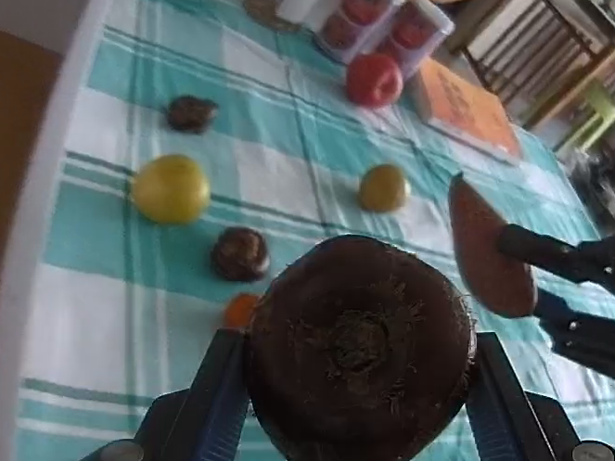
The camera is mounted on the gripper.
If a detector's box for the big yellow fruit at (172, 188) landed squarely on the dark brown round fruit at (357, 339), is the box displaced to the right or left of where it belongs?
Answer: right
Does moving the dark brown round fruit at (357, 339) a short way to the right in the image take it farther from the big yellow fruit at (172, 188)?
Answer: yes
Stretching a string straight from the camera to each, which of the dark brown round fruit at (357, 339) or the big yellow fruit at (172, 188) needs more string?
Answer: the big yellow fruit
